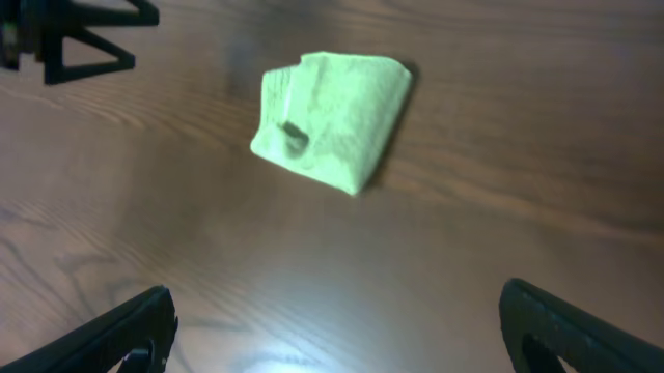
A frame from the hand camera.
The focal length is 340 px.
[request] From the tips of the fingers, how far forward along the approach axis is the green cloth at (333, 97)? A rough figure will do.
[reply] 29 centimeters
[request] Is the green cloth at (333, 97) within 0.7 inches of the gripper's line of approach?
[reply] yes
